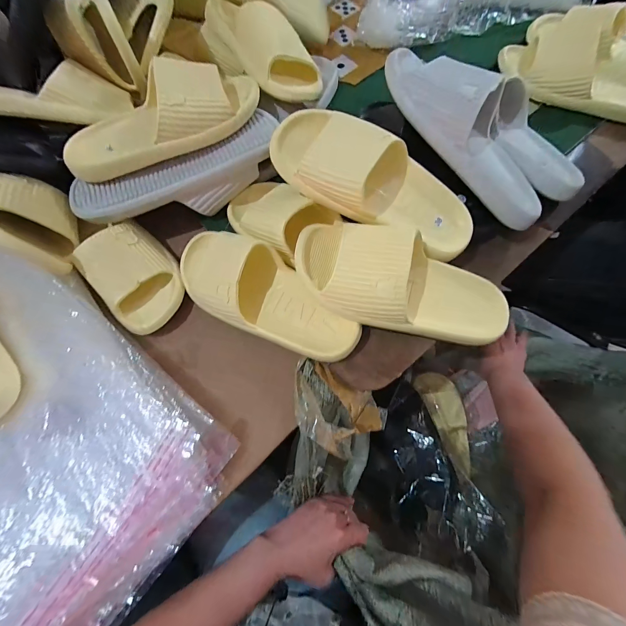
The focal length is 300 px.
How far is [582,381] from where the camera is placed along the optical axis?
56.4 centimetres

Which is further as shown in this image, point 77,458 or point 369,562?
point 369,562

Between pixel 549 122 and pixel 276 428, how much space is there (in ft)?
2.061

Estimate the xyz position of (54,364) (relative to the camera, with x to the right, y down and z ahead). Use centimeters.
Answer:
(-28.0, 5.6, 31.9)

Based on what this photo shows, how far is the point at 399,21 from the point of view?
48.7 centimetres

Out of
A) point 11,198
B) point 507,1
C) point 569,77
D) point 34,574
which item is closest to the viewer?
point 34,574

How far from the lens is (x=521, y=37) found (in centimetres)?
52.5

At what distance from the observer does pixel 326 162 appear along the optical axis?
308mm

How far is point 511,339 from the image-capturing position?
542 mm

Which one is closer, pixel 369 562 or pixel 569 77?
pixel 369 562

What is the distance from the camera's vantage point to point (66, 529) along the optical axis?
27.4 cm

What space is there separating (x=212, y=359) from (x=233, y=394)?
0.052 metres

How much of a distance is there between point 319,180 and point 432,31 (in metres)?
0.451

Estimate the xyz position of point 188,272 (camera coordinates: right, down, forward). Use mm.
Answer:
(-161, -52, 382)

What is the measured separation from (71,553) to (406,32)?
81.6 centimetres

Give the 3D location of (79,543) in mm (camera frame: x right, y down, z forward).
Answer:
(-211, 209, 268)

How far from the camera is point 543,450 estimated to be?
13.57 inches

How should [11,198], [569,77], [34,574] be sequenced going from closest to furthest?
1. [34,574]
2. [11,198]
3. [569,77]

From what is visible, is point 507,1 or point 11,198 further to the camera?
point 507,1

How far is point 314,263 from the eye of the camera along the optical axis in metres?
0.335

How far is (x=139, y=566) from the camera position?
302mm

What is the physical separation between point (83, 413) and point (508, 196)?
548mm

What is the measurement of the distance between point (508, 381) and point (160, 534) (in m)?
0.482
